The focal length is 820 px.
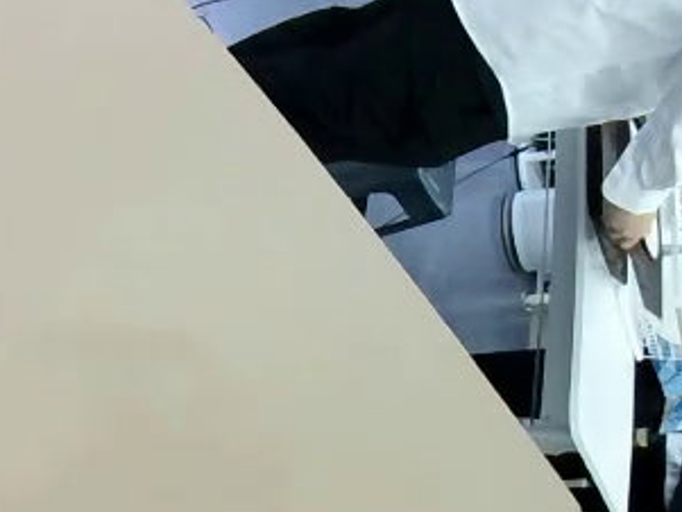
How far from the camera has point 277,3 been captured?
2223 mm

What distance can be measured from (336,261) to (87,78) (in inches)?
9.68

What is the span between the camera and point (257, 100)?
515mm

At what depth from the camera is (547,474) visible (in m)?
1.023

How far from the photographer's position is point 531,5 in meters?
0.981

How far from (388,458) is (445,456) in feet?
0.377

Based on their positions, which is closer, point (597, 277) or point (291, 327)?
point (291, 327)

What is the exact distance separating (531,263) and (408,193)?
6.328 ft

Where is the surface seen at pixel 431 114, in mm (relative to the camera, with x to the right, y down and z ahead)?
(122, -190, 1088)

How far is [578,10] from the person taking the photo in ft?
3.153

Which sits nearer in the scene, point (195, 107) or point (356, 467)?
point (195, 107)

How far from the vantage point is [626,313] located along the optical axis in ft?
5.744

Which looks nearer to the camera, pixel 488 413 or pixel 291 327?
pixel 291 327

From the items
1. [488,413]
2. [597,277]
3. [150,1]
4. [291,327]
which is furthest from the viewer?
[597,277]

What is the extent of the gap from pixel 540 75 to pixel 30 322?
2.734 feet

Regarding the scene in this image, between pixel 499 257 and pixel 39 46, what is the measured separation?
344.3cm

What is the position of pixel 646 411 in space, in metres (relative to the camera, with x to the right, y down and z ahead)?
(0.768, 0.365, 1.936)

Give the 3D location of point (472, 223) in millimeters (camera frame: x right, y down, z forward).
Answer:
(553, -145, 3446)

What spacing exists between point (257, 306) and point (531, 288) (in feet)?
11.907

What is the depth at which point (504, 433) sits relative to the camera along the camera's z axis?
2.867 feet

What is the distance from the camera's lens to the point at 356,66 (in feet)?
3.613

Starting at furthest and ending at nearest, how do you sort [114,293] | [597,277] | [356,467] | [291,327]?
1. [597,277]
2. [356,467]
3. [291,327]
4. [114,293]

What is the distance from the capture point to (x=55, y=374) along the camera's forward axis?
0.340m
